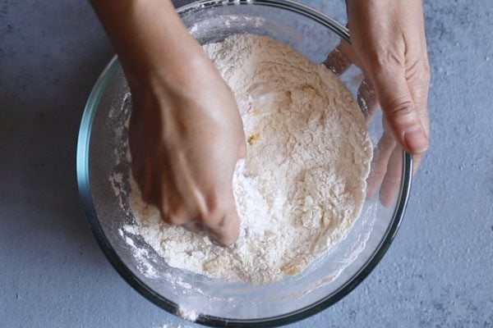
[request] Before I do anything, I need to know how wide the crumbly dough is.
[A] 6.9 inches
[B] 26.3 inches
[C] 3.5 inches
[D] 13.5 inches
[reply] A
